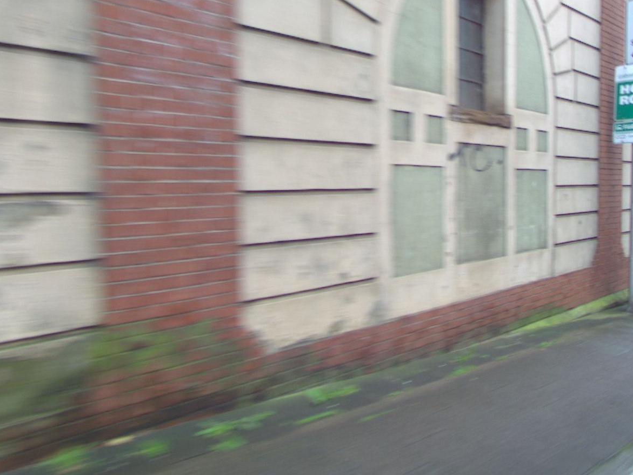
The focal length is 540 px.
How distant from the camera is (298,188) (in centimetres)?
394

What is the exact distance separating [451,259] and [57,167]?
142 inches

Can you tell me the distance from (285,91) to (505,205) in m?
3.16

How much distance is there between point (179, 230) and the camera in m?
3.31

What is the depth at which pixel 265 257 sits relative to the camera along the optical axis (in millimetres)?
3753

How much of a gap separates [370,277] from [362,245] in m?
0.29

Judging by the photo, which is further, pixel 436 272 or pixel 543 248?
pixel 543 248

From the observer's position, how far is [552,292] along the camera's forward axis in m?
6.60

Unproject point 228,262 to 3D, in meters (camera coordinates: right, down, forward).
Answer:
(-0.57, 0.15, 3.55)

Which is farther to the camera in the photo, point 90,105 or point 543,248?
point 543,248

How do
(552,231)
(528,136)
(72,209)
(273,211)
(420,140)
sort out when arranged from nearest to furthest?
(72,209) → (273,211) → (420,140) → (528,136) → (552,231)

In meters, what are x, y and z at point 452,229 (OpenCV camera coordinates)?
(1.33, -0.08, 5.19)

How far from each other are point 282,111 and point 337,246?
1094mm

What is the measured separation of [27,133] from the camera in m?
2.78

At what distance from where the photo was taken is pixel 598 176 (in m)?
7.44

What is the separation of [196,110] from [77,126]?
704 mm

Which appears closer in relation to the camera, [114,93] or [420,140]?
[114,93]

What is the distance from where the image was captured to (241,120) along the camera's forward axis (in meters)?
3.53

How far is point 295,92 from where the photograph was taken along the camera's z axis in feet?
12.6

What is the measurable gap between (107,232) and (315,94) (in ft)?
5.86

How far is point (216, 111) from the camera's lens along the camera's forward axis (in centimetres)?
342

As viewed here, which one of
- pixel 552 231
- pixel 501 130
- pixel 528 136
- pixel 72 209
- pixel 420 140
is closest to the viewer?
pixel 72 209

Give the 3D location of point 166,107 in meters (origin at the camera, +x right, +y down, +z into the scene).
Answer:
(-0.89, -0.74, 3.20)
